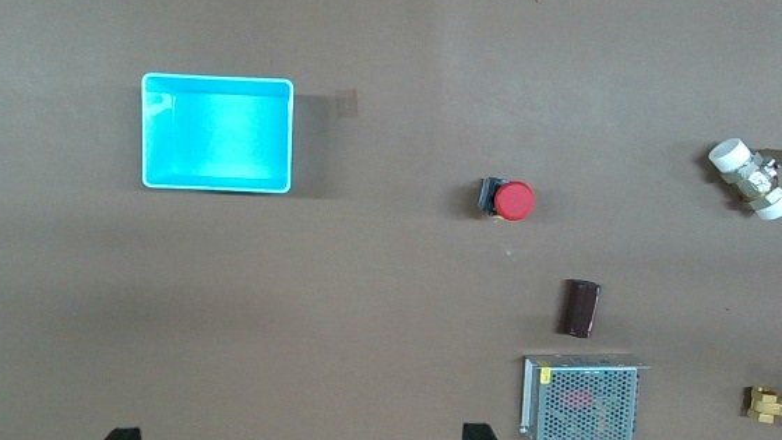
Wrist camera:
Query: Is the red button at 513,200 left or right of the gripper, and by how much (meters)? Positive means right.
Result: 0.178
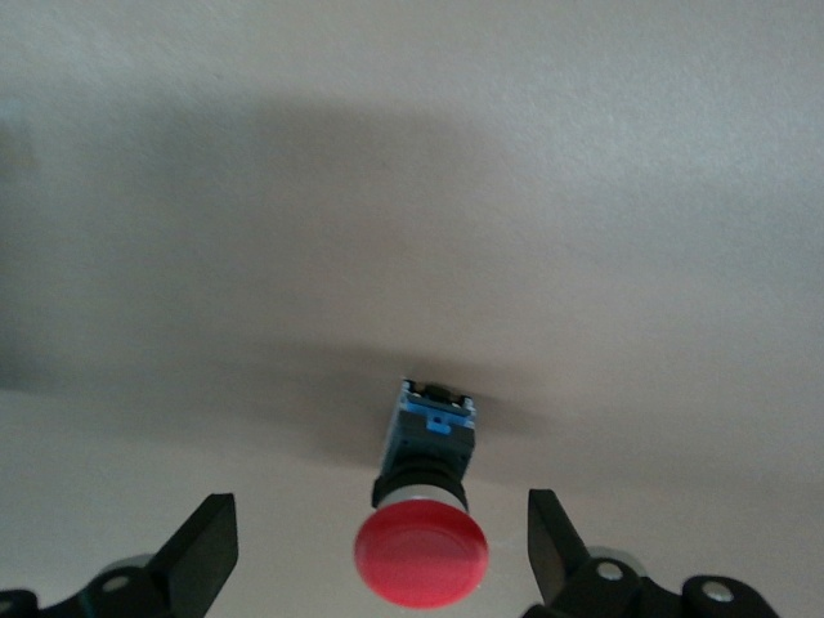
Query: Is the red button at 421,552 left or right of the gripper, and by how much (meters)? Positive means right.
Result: 0.012
